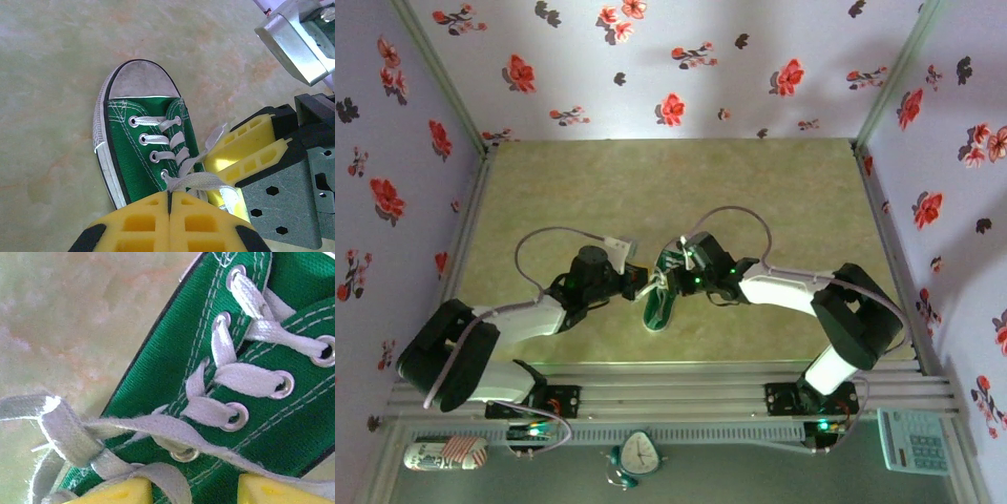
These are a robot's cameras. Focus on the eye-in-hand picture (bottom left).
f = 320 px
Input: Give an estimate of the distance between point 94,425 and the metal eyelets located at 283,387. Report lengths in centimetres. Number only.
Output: 5.7
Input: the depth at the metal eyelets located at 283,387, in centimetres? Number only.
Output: 9.2
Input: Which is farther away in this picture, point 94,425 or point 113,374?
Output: point 113,374
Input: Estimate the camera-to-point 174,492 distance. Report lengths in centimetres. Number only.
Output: 9.1
